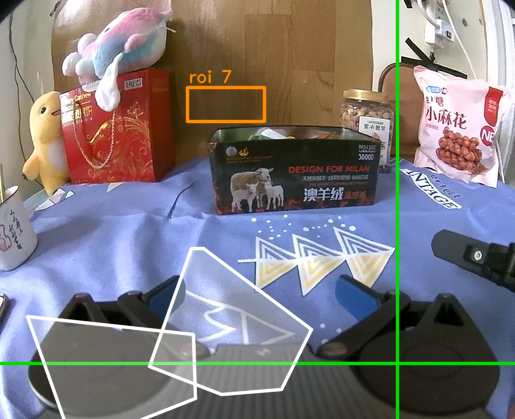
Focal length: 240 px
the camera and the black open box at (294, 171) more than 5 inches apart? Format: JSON {"result": true}
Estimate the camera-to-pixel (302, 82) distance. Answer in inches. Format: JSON {"result_in": 16.0}
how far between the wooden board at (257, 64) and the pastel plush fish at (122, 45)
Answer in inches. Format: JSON {"result_in": 9.9}
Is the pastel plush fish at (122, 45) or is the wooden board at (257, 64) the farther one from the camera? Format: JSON {"result": "wooden board"}
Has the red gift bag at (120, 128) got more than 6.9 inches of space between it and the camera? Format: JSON {"result": true}
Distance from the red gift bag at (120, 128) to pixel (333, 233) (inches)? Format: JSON {"result_in": 13.9}
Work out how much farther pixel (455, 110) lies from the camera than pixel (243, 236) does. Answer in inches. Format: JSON {"result_in": 3.6}
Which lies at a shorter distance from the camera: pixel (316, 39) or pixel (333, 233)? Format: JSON {"result": "pixel (333, 233)"}
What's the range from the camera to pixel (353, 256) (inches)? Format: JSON {"result_in": 8.0}
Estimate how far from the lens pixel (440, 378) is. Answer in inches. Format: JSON {"result_in": 1.5}
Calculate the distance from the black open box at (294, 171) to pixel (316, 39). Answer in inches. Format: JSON {"result_in": 12.7}
